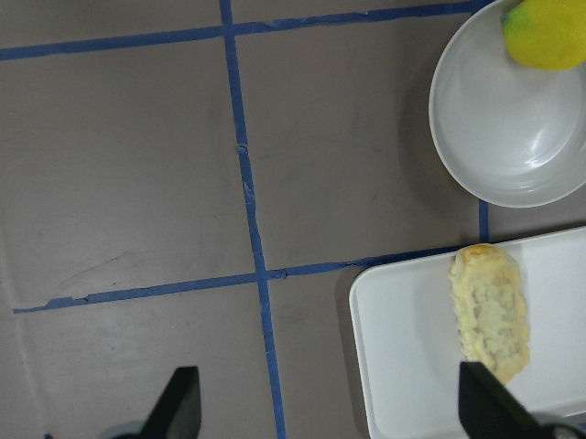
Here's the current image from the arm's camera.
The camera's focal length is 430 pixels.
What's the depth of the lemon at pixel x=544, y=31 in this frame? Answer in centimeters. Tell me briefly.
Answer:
Roughly 36.0 cm.
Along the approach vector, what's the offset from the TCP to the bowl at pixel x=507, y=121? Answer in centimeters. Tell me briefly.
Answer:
28.4 cm along the approach axis.
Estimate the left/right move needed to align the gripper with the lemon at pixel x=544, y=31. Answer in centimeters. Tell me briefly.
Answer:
Just about 20.0 cm right.
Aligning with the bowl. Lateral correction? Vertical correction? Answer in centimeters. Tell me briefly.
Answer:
The move is 20.1 cm right and 12.6 cm up.
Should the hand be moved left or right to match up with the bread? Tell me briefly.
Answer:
Right, judging by the image.
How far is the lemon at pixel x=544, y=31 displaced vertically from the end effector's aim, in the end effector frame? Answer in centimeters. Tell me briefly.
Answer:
Looks like 19.5 cm up.
